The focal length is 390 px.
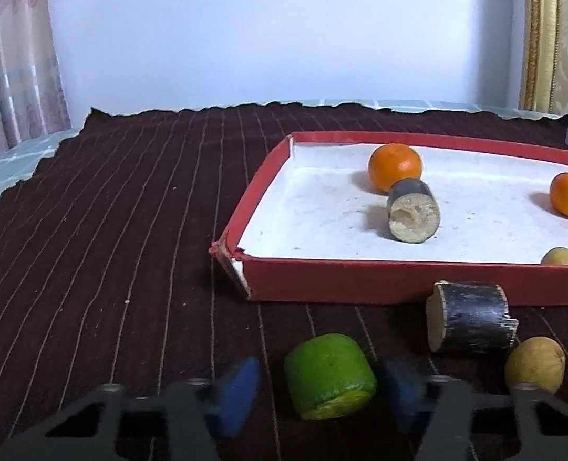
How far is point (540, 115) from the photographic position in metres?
0.605

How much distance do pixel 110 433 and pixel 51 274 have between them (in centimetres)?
22.1

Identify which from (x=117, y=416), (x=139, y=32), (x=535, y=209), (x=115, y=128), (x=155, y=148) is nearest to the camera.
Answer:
(x=117, y=416)

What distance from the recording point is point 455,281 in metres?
0.173

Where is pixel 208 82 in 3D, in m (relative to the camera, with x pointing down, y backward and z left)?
(-0.373, -0.933, 0.193)

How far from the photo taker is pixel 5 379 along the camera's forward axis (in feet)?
0.535

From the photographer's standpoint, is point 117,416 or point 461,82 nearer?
point 117,416

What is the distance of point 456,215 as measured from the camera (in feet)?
0.892

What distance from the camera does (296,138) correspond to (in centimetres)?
34.4

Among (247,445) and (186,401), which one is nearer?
(186,401)

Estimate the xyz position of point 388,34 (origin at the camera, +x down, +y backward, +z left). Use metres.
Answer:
(-0.447, -0.790, -0.224)

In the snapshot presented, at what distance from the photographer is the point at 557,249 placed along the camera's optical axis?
0.184 meters

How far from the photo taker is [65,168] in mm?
454

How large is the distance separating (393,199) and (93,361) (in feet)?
0.641

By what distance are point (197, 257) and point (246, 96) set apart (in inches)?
30.29

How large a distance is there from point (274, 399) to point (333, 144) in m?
0.245

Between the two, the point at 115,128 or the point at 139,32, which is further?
the point at 139,32

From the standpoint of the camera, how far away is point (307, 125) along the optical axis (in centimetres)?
49.9

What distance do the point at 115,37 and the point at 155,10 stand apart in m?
0.142

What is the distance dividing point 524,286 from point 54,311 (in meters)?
0.267

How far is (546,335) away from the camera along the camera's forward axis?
0.163m

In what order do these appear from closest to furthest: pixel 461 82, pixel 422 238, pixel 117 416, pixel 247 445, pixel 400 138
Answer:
pixel 117 416
pixel 247 445
pixel 422 238
pixel 400 138
pixel 461 82

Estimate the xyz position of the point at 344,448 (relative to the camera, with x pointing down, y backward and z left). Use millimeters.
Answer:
(80, -128, -21)
